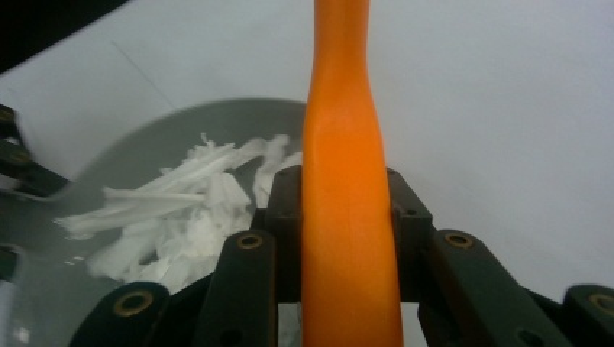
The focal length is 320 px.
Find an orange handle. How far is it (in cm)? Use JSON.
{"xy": [351, 279], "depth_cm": 7.1}
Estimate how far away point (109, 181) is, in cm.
16.8
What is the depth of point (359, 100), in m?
0.092
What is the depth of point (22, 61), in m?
0.296
